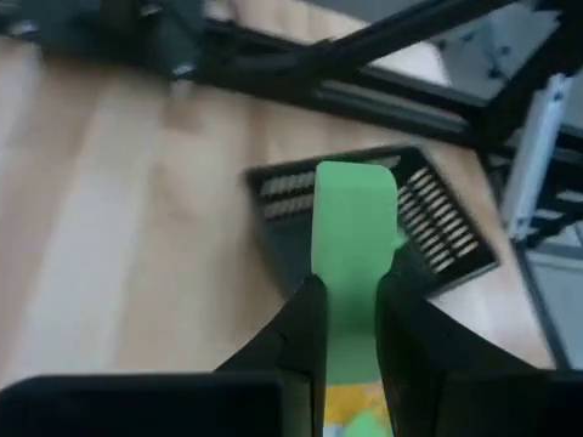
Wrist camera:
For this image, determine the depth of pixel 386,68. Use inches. About 16.1 in.
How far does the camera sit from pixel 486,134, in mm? Around 405 mm.
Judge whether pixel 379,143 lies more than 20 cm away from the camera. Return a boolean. true
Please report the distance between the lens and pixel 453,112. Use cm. Around 42.0 cm.
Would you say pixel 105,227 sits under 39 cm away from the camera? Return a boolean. true
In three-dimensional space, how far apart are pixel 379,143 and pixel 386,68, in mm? roughly 93 mm
